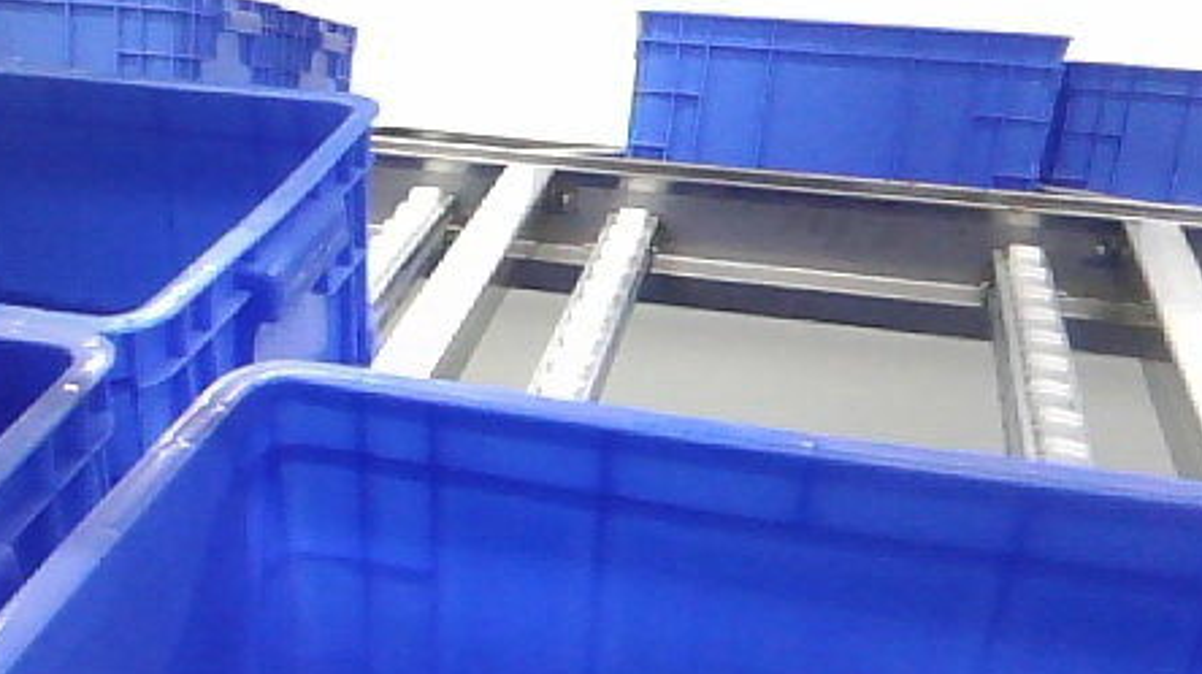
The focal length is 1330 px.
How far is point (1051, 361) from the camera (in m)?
0.884
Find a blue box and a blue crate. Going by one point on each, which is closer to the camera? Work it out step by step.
Blue box: at (188, 217), depth ≈ 84.4 cm
Blue crate: at (737, 93), depth ≈ 143.5 cm
Depths: 84.4 < 143.5
Closer: blue box
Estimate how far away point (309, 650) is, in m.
0.563
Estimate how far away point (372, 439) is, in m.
0.500
